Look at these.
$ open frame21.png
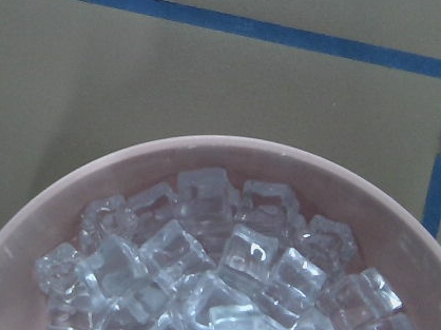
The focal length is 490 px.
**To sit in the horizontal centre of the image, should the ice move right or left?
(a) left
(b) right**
(a) left

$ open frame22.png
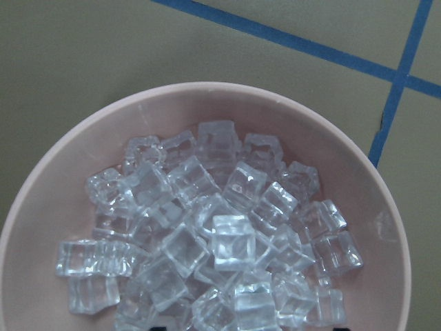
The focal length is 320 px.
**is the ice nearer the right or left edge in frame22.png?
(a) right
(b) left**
(b) left

